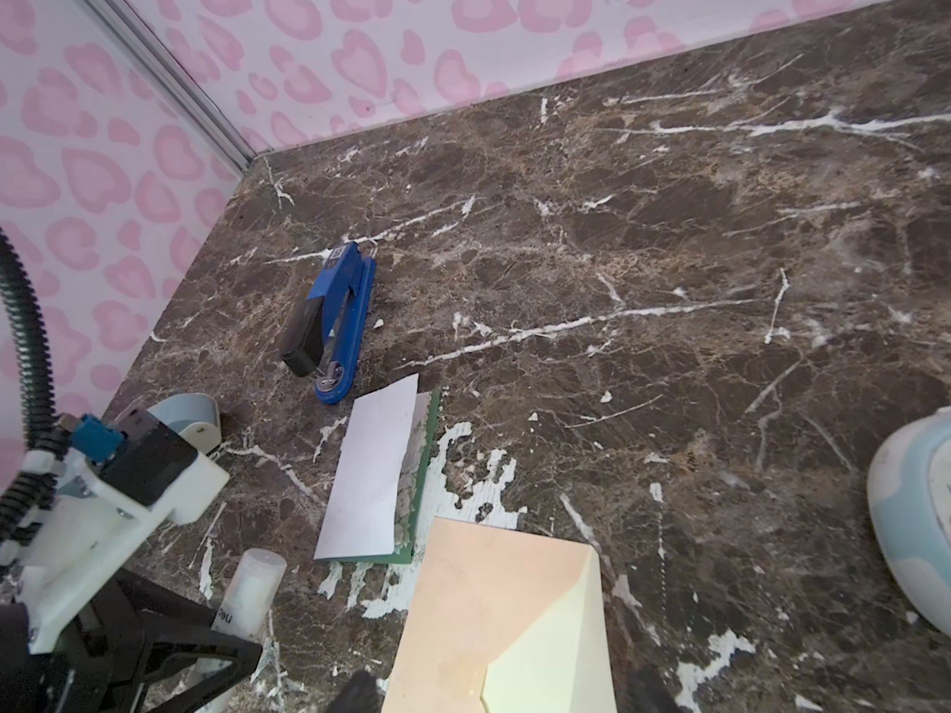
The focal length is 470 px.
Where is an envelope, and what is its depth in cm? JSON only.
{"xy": [499, 709], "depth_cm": 25.7}
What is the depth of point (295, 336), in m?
0.380
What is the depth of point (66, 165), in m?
0.576
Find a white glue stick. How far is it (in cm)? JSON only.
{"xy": [259, 573], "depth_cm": 27.3}
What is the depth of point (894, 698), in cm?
20.2
